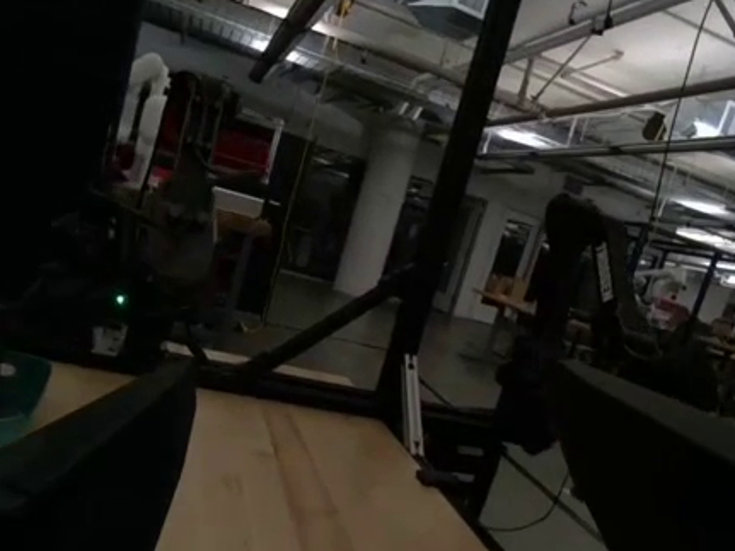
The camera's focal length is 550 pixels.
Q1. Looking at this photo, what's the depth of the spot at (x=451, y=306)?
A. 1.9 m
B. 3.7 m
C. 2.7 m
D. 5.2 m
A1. D

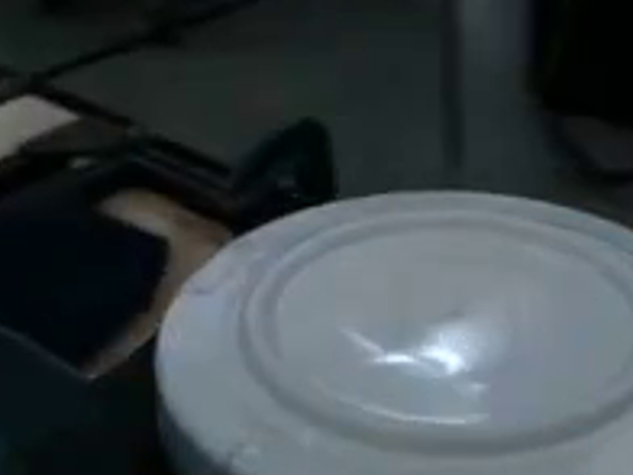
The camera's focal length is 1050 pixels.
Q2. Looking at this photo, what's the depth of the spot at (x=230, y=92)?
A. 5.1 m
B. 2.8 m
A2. B

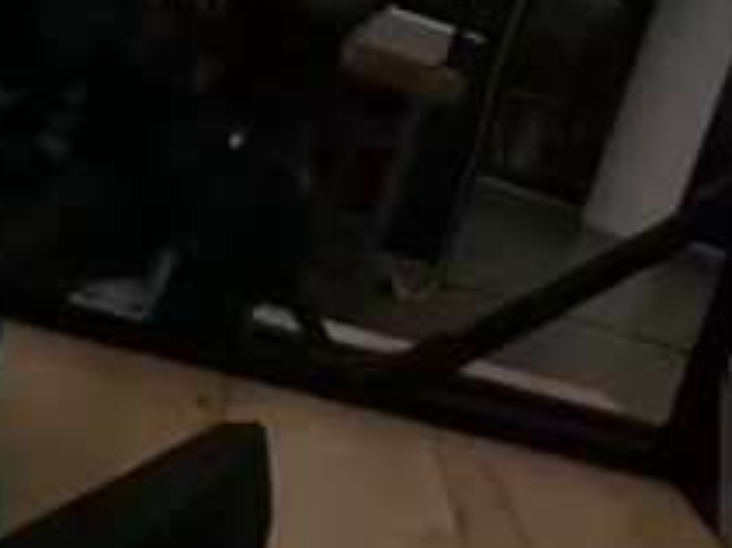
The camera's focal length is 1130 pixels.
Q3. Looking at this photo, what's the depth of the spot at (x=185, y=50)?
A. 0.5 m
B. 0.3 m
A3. A

